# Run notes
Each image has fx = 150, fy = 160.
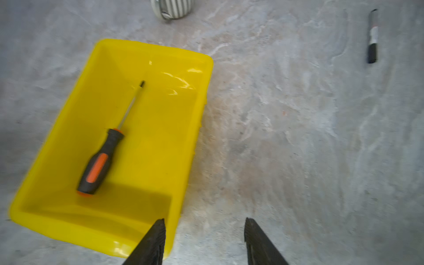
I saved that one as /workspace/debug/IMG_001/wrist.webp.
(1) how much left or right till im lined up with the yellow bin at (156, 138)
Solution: 9.2 cm to the left
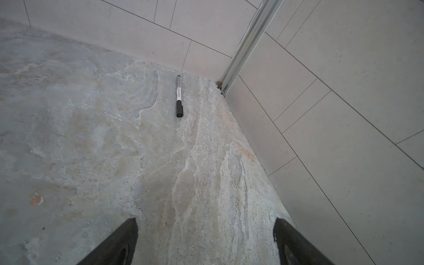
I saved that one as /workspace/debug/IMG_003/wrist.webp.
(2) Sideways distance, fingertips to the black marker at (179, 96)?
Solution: 6.6 cm to the left
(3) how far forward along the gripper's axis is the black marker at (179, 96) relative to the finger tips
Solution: 26.8 cm
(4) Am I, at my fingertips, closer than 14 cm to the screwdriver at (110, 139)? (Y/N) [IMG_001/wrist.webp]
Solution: N
